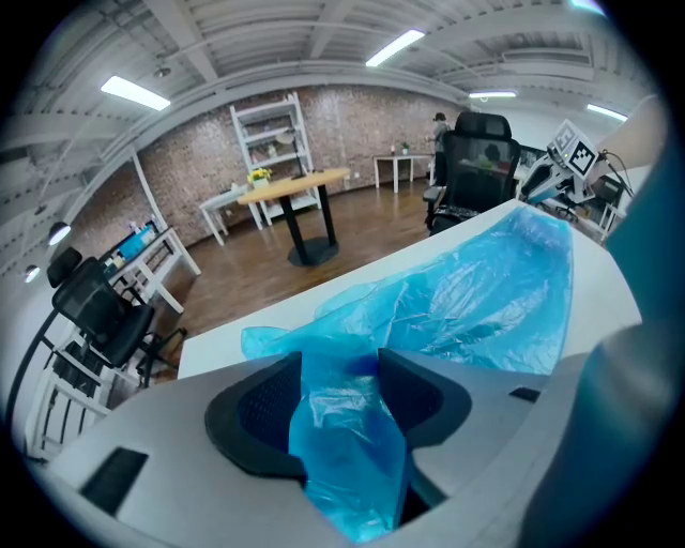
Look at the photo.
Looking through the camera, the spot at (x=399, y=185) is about 3.46 metres away.
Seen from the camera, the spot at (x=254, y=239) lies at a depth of 2.30 metres.
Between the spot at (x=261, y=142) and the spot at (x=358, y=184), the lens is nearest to the spot at (x=261, y=142).
